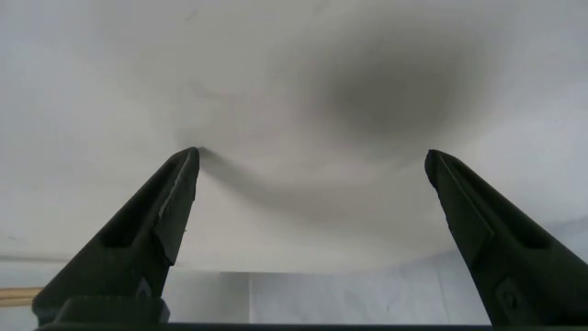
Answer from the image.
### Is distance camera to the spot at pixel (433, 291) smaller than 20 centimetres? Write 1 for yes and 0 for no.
0

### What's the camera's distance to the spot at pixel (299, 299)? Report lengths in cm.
78.4 centimetres

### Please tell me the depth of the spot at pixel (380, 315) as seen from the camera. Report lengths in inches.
25.2 inches

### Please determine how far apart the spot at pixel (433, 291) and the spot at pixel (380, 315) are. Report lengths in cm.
13.1 centimetres

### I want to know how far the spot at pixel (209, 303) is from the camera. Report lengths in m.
0.756 metres

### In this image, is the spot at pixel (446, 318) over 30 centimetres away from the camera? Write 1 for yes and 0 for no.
1

